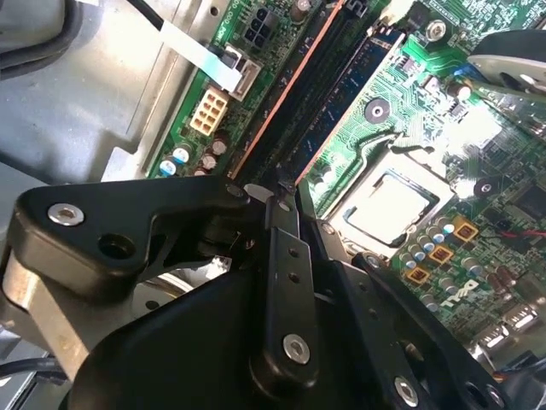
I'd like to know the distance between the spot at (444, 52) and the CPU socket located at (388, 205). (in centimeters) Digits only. 7.6
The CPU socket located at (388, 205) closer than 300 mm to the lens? yes
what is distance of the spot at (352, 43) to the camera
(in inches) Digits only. 5.6
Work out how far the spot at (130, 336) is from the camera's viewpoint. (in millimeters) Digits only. 58
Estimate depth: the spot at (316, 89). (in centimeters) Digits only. 15.1
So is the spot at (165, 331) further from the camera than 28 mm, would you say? yes
